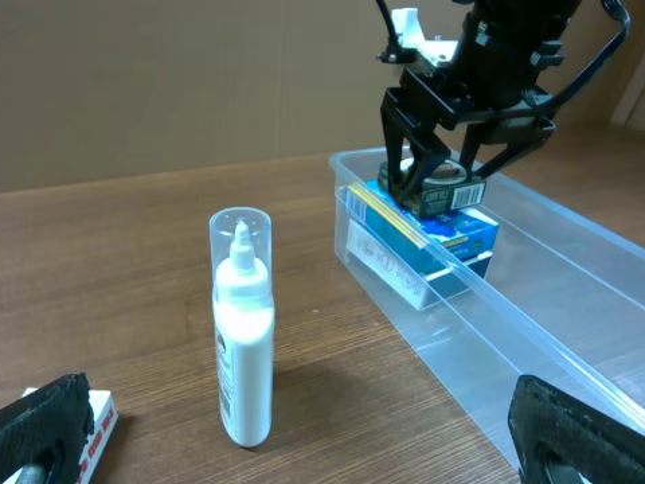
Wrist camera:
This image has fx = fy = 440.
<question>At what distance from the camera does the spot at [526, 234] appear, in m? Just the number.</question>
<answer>0.367</answer>
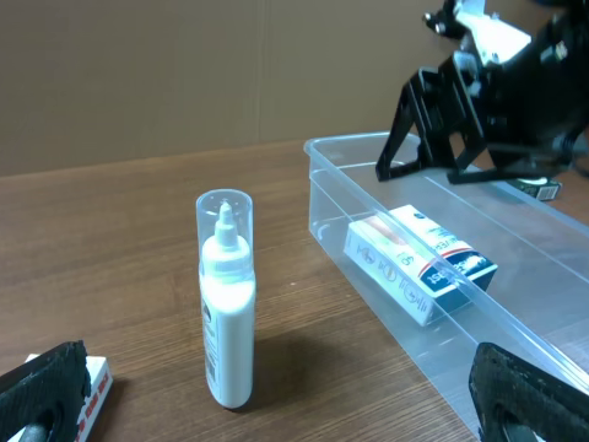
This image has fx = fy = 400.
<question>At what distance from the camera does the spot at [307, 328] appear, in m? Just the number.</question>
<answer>0.320</answer>
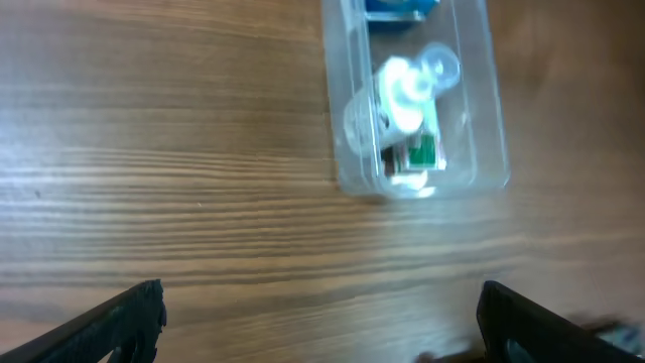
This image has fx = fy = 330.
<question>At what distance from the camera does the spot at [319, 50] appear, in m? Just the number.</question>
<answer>0.346</answer>
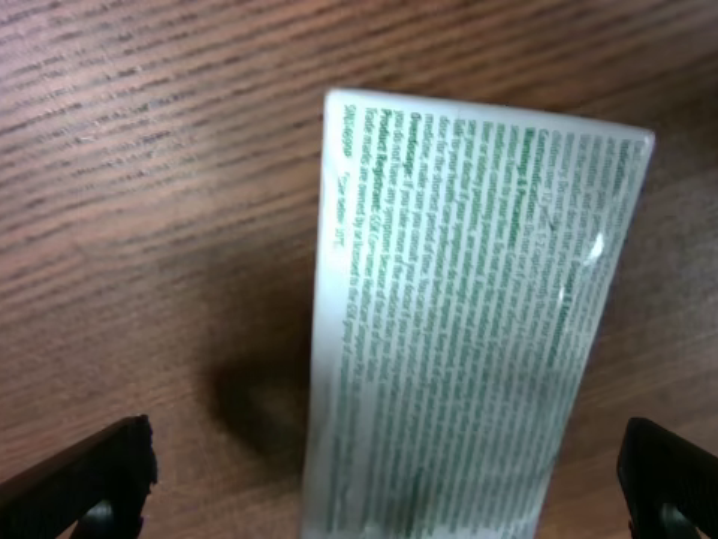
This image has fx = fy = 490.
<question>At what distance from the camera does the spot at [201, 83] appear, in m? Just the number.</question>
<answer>0.093</answer>
